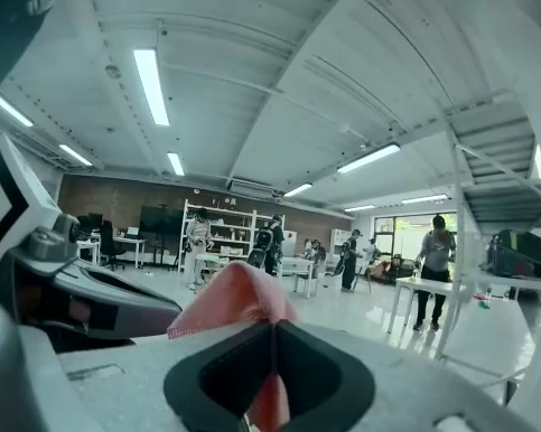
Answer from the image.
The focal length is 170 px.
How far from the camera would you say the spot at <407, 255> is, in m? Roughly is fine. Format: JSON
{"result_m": 4.1}
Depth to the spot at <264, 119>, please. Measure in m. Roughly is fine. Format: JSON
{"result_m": 2.4}
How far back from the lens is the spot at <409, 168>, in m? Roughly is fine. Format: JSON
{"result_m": 2.8}
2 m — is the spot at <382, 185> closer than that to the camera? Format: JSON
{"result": false}
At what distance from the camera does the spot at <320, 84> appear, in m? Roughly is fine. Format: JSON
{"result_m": 1.7}
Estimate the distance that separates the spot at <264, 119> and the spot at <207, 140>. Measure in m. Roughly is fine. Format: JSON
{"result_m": 1.3}
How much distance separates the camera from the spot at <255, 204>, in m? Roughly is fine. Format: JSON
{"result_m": 5.2}
